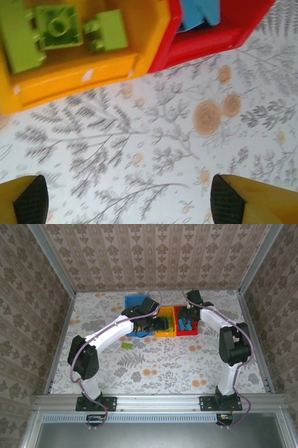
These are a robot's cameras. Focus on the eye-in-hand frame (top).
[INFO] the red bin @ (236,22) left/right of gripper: Right.
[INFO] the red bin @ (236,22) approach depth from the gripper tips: 20.4 centimetres.
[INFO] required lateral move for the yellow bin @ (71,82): Left.
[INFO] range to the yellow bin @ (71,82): 20.4 centimetres.
